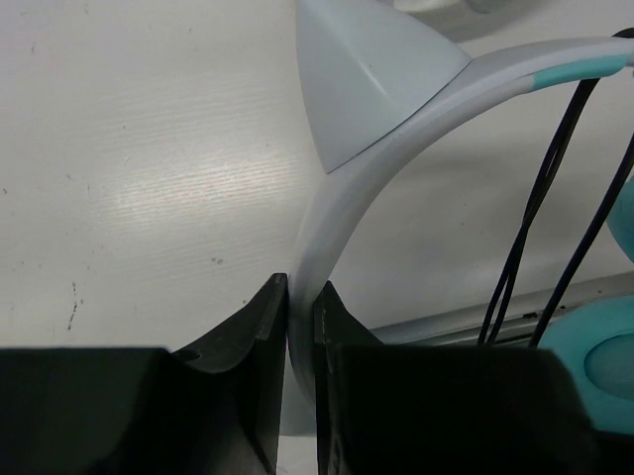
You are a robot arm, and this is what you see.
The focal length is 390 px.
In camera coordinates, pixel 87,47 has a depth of 293 mm.
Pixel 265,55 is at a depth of 299 mm.
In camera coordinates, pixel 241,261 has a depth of 316 mm.
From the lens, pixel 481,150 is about 314 mm away.
